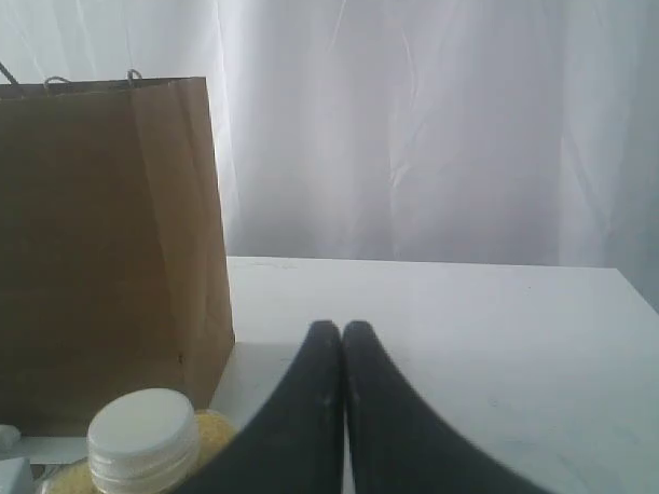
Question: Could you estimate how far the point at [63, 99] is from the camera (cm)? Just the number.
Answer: 31.8

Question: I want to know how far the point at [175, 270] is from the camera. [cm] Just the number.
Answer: 39.2

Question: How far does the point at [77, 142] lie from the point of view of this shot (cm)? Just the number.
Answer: 33.1

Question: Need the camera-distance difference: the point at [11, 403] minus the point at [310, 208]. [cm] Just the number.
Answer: -41.0

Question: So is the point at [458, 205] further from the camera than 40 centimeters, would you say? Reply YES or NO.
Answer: YES

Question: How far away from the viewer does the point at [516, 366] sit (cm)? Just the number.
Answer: 51.9

